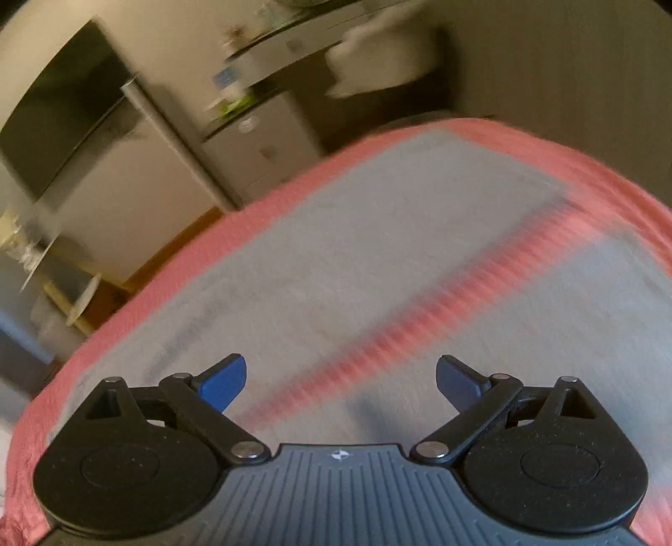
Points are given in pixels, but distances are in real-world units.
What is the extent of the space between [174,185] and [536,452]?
2.006 m

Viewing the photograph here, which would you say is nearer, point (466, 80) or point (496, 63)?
point (496, 63)

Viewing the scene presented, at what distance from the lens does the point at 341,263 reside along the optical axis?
308mm

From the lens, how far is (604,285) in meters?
0.178

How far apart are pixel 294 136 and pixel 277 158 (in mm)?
127

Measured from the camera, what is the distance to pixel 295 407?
0.794 feet

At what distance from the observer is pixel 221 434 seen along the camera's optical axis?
0.202 ft

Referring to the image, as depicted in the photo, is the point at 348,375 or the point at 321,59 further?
the point at 321,59

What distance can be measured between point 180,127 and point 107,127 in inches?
22.25

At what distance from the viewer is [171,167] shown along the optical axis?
5.150ft

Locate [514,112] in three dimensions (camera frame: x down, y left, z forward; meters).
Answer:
(-0.717, -0.721, 1.025)

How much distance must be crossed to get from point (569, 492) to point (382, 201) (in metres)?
0.329

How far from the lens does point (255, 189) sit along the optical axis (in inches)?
55.63

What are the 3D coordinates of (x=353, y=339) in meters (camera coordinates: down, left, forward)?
(0.044, -0.010, 0.249)

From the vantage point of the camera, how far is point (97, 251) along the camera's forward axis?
1.661 meters

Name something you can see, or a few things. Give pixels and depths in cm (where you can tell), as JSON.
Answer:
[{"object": "dark screen", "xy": [63, 126]}, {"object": "white cabinet", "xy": [261, 147], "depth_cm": 129.1}, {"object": "pale chair", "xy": [378, 55], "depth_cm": 94.5}]

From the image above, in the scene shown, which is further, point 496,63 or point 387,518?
point 496,63

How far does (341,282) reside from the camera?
293mm
